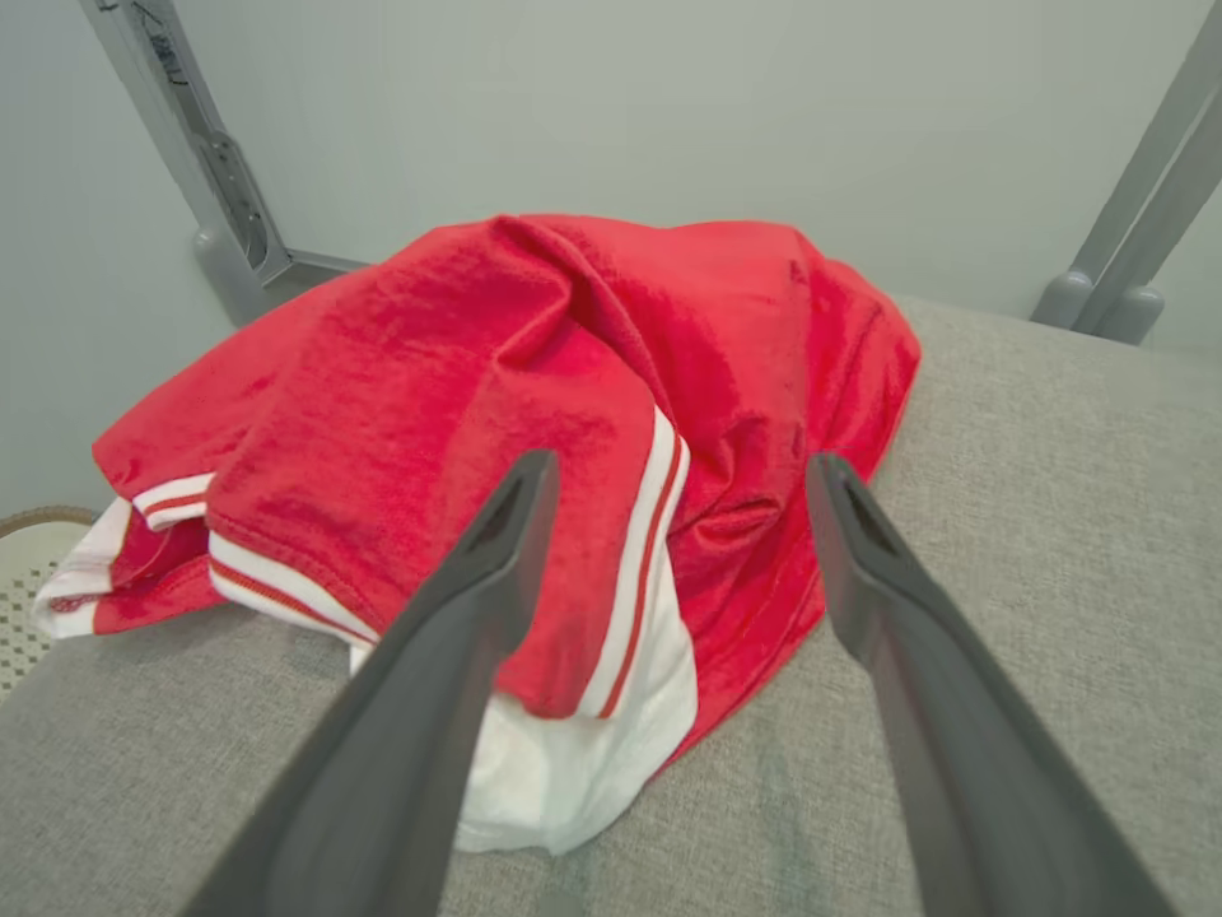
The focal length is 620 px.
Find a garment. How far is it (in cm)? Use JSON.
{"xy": [681, 354], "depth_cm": 19.1}
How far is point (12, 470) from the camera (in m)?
0.486
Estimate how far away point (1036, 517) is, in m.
0.233
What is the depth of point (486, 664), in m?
0.076
